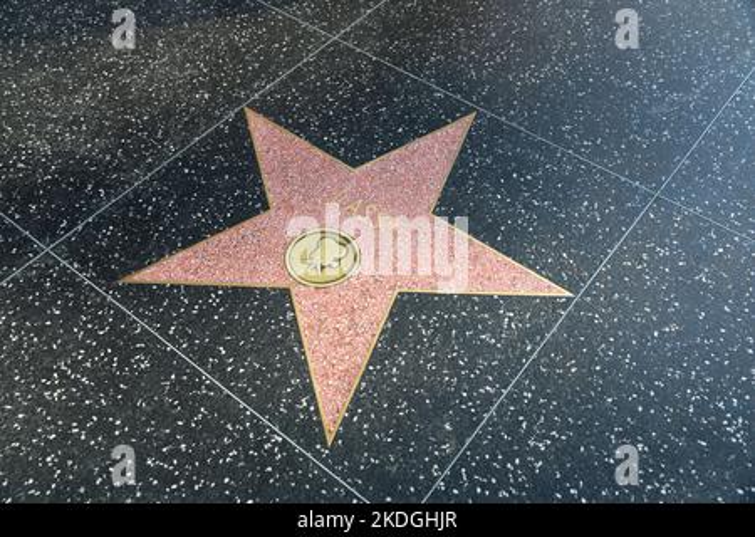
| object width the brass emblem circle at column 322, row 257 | 0.5 ft |
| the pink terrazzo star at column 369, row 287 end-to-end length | 2.8 ft |
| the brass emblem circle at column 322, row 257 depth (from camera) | 7.0 ft |
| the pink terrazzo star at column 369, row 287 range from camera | 6.9 ft |
